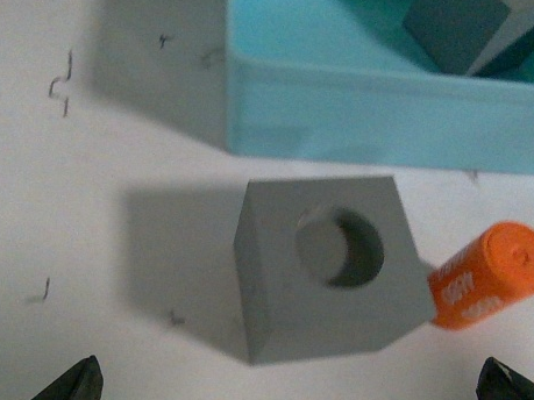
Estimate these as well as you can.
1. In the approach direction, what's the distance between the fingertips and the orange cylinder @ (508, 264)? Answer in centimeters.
It's 14.6 cm.
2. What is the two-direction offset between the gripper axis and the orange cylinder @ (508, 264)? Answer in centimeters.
The gripper should go 14.3 cm to the right and 6.0 cm down.
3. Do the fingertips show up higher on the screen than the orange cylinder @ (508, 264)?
No.
